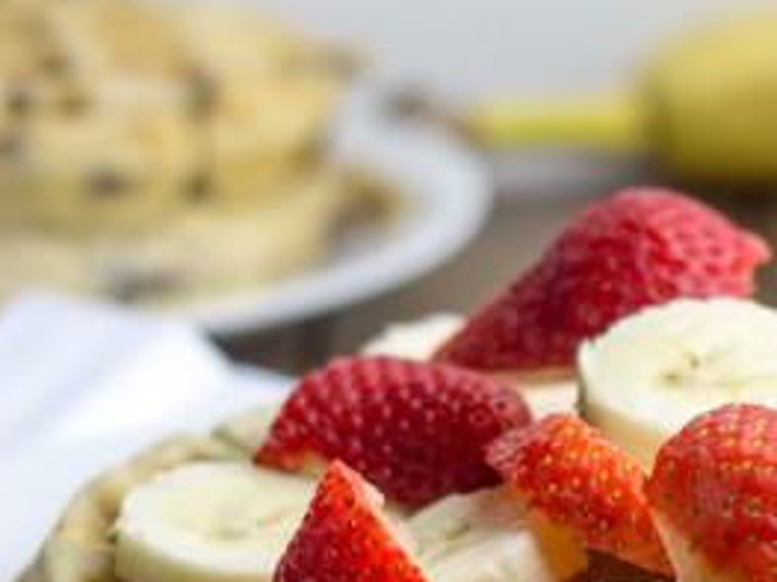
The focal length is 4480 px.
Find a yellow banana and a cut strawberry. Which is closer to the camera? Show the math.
Yellow banana: at (748, 101), depth: about 108.5 cm
Cut strawberry: at (610, 279), depth: about 71.7 cm
Comparison: 71.7 < 108.5
Closer: cut strawberry
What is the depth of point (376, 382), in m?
0.69
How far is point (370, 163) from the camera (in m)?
1.06
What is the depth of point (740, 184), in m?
1.10
